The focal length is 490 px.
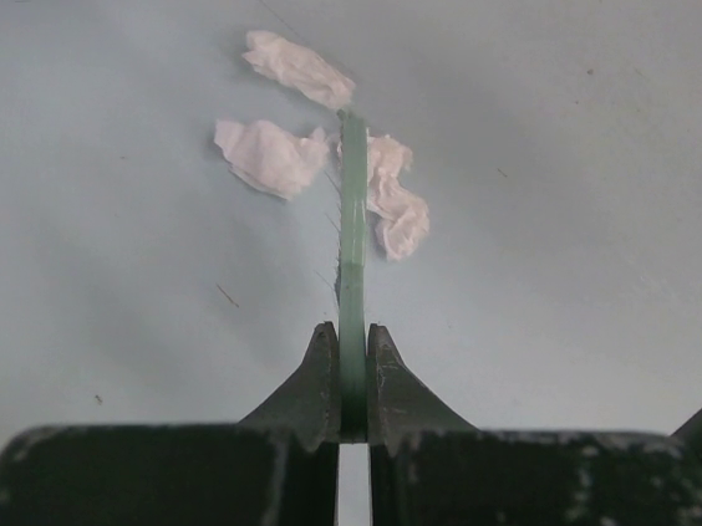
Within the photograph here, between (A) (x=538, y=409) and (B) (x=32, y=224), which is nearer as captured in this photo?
(A) (x=538, y=409)

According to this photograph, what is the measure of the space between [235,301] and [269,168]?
111 mm

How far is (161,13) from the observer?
40.7 cm

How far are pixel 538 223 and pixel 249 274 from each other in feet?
0.761

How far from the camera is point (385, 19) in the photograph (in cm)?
39.0

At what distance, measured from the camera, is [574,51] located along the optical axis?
1.235ft

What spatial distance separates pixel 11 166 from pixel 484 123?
0.394 m

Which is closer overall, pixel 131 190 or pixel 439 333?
pixel 439 333

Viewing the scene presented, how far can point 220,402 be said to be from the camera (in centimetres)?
39.3

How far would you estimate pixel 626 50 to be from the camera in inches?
14.69

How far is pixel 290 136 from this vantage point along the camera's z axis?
39.4cm

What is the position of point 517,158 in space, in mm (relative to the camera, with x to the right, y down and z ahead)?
(130, -82, 378)

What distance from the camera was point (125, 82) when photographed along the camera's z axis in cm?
40.8

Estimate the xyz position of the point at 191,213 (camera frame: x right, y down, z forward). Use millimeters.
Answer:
(-130, -40, 400)

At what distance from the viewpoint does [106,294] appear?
1.328 feet

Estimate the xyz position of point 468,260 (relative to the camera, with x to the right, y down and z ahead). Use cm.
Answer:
(9.2, -0.2, 37.9)

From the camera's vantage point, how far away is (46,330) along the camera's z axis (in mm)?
408

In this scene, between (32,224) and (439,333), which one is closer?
(439,333)

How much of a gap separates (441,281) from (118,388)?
0.278m

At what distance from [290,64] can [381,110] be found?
0.272 feet

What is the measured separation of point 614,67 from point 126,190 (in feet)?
1.323
